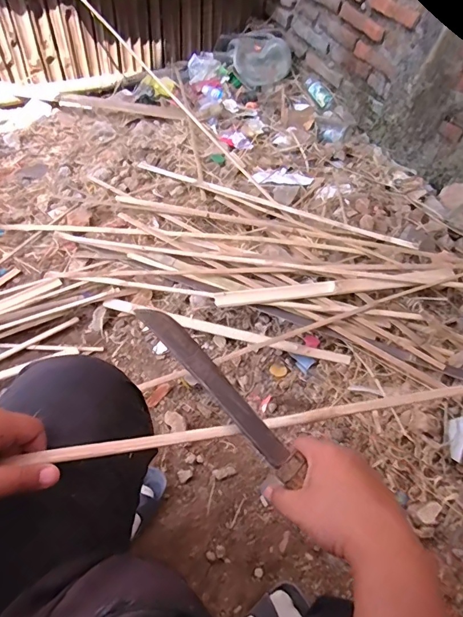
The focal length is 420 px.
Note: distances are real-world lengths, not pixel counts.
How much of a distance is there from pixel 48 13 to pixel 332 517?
5.155ft

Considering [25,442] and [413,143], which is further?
[413,143]

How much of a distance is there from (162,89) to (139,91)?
83 mm

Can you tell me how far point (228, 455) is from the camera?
83.3 cm

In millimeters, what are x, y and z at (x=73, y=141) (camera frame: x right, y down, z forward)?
(-492, -522, 1319)

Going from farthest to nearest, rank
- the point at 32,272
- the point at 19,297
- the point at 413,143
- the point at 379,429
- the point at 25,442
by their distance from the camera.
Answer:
the point at 413,143, the point at 32,272, the point at 19,297, the point at 379,429, the point at 25,442

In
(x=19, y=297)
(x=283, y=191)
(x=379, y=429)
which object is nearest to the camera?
(x=379, y=429)

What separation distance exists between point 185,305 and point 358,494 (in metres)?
0.713

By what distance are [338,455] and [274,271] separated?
686 millimetres

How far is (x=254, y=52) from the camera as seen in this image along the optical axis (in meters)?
1.583

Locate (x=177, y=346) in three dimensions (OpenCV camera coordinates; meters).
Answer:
(-0.058, 0.041, 0.449)

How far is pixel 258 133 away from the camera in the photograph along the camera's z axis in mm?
1406

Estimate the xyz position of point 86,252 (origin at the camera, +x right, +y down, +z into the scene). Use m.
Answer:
(-0.367, -0.143, 1.073)

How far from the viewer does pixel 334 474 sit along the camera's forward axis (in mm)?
361

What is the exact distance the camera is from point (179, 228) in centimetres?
112.6

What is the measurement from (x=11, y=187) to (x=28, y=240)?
222 millimetres

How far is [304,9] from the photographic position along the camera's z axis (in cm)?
154.0

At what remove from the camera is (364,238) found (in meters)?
1.119

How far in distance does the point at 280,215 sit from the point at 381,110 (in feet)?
1.825

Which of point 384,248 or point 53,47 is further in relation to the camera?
point 53,47

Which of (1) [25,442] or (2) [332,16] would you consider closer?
(1) [25,442]

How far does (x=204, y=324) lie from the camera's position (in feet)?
3.150

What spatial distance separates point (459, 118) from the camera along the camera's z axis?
120.3cm
